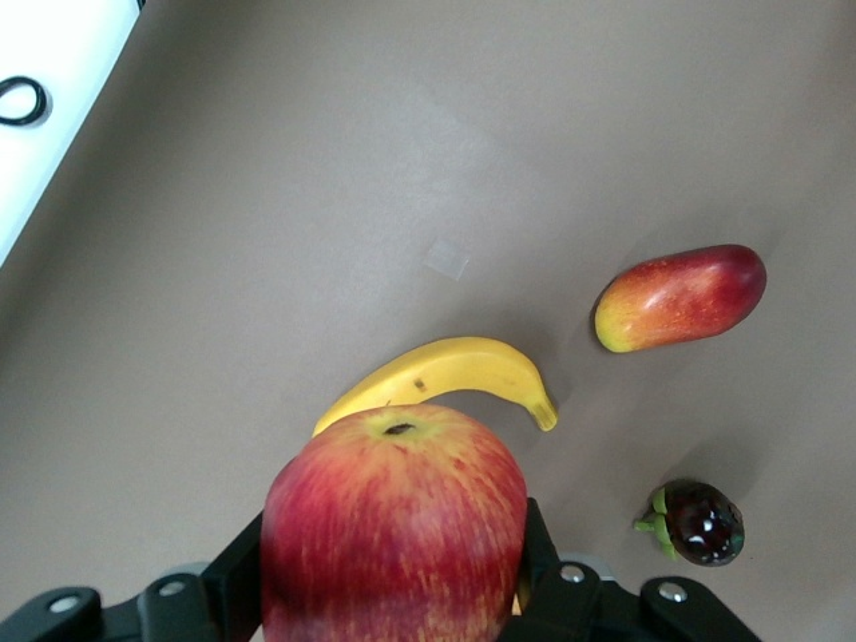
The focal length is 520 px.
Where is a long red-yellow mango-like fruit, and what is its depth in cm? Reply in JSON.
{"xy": [682, 296], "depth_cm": 35.0}
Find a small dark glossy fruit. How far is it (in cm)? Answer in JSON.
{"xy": [698, 522], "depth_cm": 38.4}
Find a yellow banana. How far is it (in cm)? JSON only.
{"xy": [442, 380], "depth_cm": 37.3}
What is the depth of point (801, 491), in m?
0.423
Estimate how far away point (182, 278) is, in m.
0.400
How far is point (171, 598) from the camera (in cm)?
10.5
